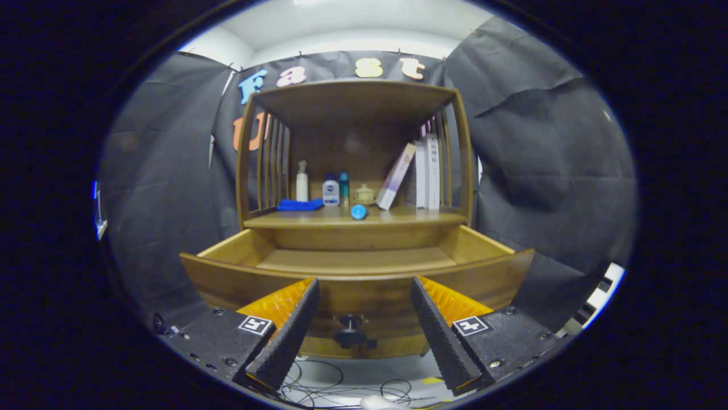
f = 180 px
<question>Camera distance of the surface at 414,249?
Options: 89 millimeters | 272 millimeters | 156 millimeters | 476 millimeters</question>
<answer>476 millimeters</answer>
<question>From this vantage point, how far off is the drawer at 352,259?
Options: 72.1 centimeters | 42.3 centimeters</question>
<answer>42.3 centimeters</answer>
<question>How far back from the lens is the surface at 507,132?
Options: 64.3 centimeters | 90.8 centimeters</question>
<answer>64.3 centimeters</answer>
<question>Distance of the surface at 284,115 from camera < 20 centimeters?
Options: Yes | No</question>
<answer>No</answer>
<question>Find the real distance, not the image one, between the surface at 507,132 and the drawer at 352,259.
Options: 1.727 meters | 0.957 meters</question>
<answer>0.957 meters</answer>
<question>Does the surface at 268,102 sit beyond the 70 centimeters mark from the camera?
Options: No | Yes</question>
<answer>No</answer>
